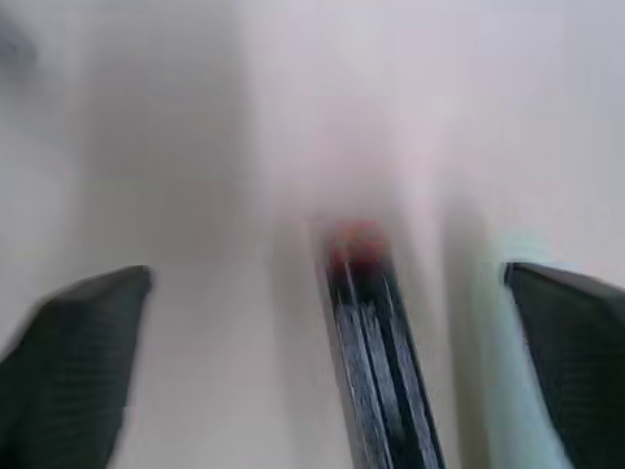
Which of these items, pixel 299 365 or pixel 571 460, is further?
pixel 299 365

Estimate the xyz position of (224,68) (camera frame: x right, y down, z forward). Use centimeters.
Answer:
(-2.8, -5.4, 16.5)

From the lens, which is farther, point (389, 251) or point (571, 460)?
point (389, 251)

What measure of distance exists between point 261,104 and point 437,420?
0.105 m

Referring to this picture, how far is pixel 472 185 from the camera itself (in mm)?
154

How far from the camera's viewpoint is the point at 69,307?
72 millimetres

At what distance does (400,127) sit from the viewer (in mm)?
161

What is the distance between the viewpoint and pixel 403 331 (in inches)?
5.15

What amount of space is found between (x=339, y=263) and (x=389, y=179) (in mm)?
32

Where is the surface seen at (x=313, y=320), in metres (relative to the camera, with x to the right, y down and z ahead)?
(0.000, 0.023, 0.136)

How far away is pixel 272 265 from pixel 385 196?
0.129ft

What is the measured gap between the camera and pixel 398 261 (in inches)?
5.66

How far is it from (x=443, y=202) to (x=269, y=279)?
0.184 ft

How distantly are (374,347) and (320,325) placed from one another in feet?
0.053

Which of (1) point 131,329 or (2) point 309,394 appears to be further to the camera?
(2) point 309,394

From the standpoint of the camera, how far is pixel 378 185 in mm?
152

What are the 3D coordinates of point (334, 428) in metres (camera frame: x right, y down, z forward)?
(0.005, 0.048, 0.127)

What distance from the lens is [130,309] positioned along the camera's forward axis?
0.293 ft

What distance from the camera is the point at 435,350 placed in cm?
13.4

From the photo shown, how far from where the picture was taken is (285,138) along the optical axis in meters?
0.157
